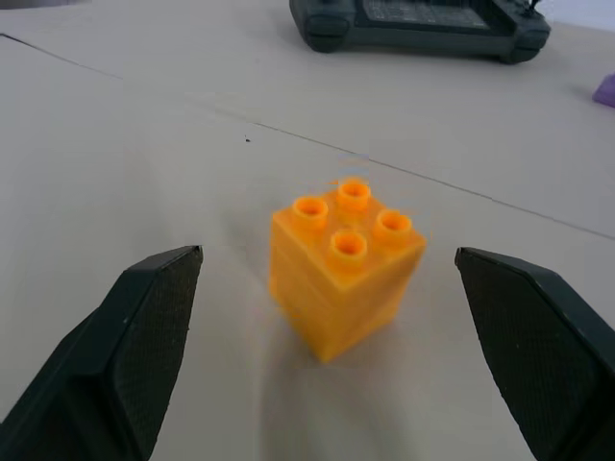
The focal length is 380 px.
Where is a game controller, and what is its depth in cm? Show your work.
Pixel: (423, 21)
Edge pixels: (299, 32), (550, 32)
Size in the image = 550 - 299 = 251 px
True size: about 20.8 cm
Distance from the camera = focal length * true size / size in the image = 380 * 20.8 / 251 = 31.5 cm
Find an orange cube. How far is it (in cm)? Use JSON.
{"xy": [341, 266], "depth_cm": 9.8}
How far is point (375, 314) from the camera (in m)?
0.118
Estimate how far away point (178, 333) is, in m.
0.081
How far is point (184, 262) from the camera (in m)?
0.088
